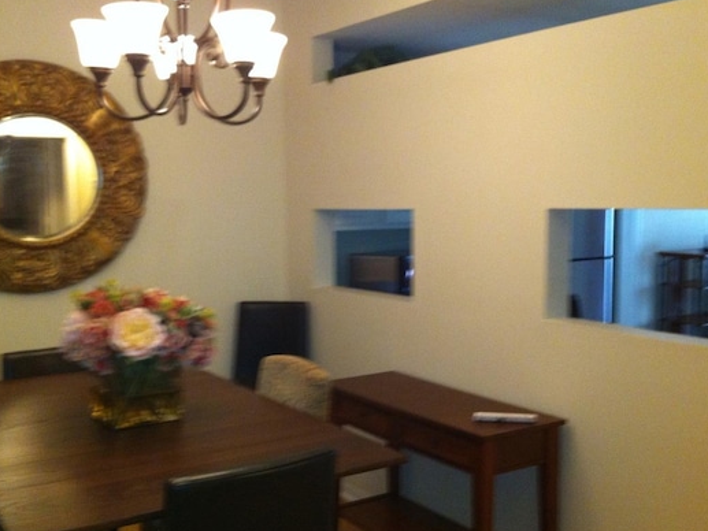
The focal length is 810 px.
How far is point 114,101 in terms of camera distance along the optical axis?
13.1ft

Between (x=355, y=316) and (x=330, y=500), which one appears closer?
(x=330, y=500)

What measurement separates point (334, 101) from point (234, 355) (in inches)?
58.6

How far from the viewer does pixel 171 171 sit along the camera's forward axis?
14.1ft

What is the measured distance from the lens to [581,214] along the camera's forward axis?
478 cm

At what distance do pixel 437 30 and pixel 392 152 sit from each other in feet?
2.35

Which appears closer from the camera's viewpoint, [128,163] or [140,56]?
[140,56]

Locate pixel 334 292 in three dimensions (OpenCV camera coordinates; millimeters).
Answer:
(-101, 141, 4254)

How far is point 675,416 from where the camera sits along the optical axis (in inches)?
101

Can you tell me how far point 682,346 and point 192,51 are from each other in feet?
5.81

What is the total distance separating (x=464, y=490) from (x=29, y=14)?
2.99 metres

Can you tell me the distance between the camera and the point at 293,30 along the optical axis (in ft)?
14.5

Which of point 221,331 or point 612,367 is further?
point 221,331

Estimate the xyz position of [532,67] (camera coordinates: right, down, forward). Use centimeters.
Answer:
(67, -74, 302)

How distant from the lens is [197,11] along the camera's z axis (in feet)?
14.1

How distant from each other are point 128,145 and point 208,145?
0.45 metres

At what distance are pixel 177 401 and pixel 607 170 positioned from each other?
1647 mm

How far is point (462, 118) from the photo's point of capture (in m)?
3.34

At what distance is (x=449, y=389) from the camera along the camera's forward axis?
339 cm

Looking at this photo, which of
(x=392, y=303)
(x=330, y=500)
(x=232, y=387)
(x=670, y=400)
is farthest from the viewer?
(x=392, y=303)

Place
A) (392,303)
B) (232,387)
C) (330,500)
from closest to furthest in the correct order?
(330,500) → (232,387) → (392,303)

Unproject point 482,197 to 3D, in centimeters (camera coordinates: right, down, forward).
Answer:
(52, -27, 326)

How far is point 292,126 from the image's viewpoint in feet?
14.9
